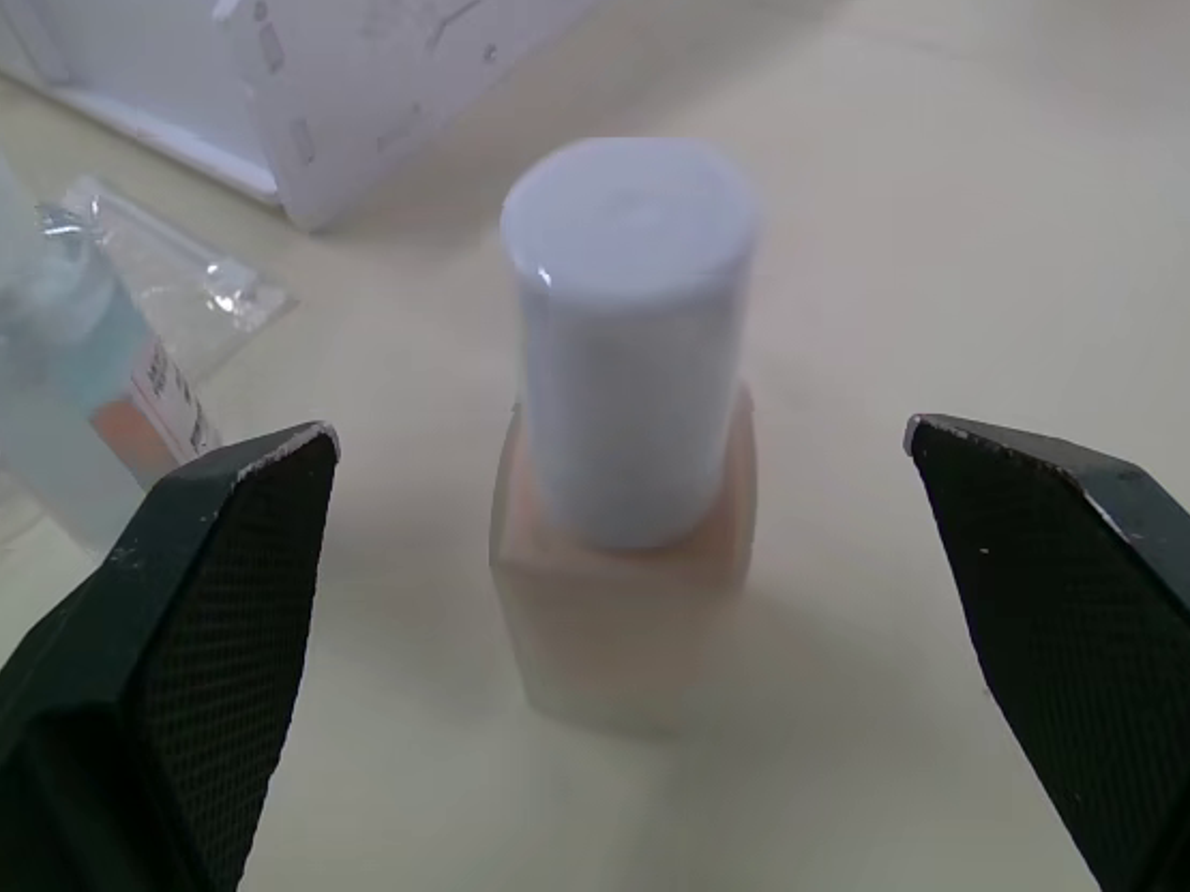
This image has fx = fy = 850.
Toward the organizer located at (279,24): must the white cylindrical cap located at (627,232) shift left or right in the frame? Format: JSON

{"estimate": "left"}

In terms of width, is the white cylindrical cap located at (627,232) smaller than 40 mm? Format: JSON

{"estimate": true}

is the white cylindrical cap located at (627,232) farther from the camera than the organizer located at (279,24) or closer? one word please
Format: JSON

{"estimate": "closer"}

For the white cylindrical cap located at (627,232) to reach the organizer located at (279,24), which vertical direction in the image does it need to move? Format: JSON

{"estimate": "up"}

